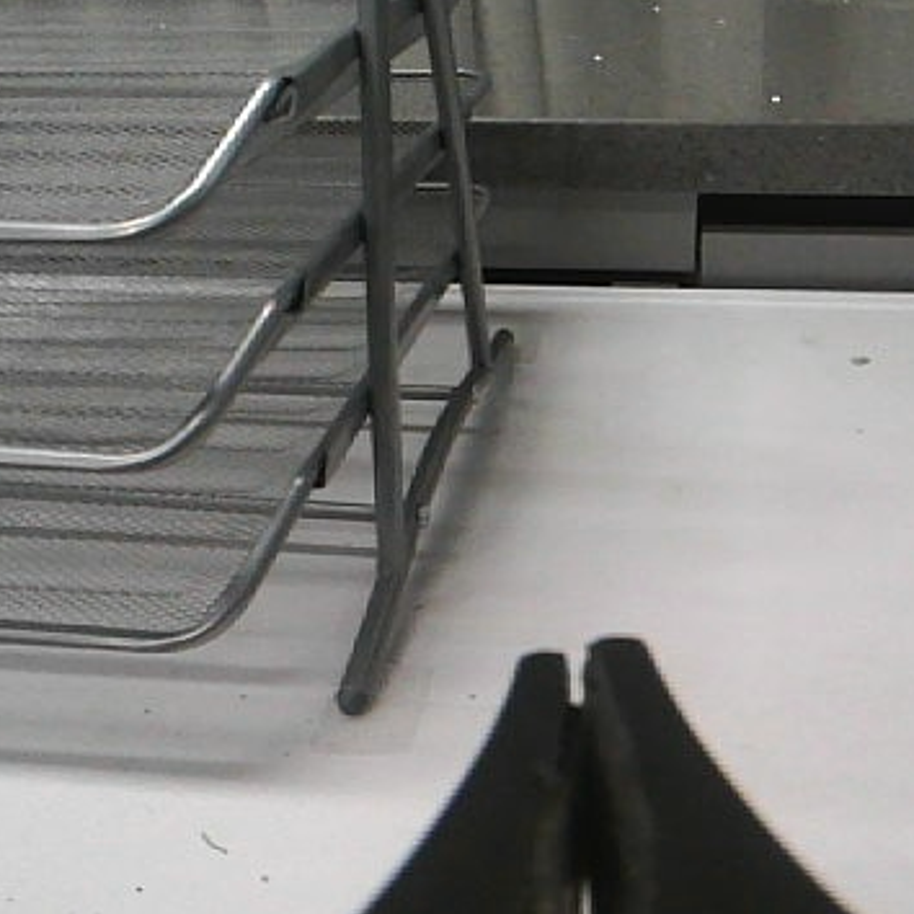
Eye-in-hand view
Q: How much approach distance remains between the fingertips and the rack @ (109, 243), in millimeters?
A: 217 millimeters
Q: how far left-right is the rack relative to the hand
Measure in millimeters.
A: 121 millimeters to the left
